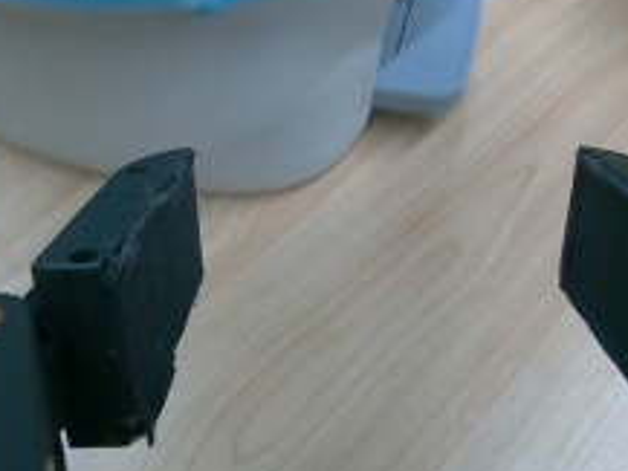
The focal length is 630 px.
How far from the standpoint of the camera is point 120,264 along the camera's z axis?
7.8cm

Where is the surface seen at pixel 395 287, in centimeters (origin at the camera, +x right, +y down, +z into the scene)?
(2.9, 1.8, 22.0)

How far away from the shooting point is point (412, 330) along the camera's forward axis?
212mm

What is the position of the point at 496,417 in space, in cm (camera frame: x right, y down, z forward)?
(5.8, 5.7, 19.7)

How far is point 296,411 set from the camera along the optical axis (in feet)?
0.65

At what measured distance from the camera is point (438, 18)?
24.7 centimetres

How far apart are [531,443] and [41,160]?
20.4 centimetres

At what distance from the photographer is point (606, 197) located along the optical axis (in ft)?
0.30

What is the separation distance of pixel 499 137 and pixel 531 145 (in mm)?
13

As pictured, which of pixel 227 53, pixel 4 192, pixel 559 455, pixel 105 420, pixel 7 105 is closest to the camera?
pixel 105 420

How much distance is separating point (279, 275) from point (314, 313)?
0.74 inches

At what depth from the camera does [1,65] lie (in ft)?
0.62

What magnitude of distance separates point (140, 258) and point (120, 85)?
117mm

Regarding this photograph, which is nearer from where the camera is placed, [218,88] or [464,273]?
[218,88]

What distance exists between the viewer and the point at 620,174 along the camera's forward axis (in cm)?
9.2

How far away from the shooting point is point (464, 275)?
22.2 centimetres

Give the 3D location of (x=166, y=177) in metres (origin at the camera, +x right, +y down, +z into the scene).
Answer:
(-0.023, -0.009, 0.100)

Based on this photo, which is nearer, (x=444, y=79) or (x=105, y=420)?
(x=105, y=420)

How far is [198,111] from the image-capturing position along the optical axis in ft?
0.63

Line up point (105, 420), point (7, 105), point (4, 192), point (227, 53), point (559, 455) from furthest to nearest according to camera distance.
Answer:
point (4, 192) → point (7, 105) → point (559, 455) → point (227, 53) → point (105, 420)

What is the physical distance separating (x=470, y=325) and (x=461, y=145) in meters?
0.08

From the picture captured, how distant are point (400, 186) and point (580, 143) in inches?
3.10

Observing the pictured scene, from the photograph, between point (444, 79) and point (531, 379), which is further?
point (444, 79)
